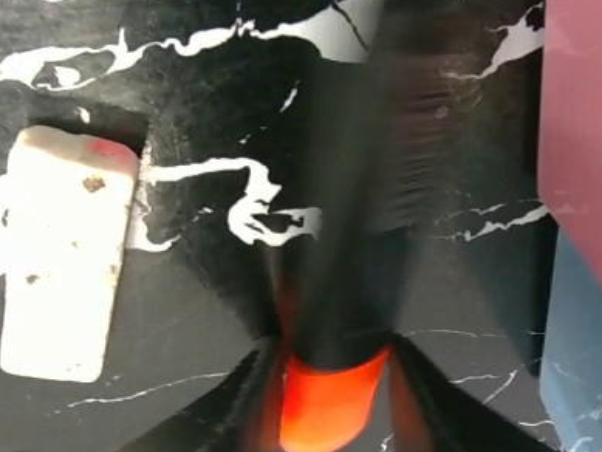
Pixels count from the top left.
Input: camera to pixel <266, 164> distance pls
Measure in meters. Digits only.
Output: 0.121
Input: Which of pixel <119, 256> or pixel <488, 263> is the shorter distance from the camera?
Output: pixel <119, 256>
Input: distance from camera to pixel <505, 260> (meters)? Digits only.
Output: 0.142
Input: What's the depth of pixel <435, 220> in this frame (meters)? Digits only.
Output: 0.133
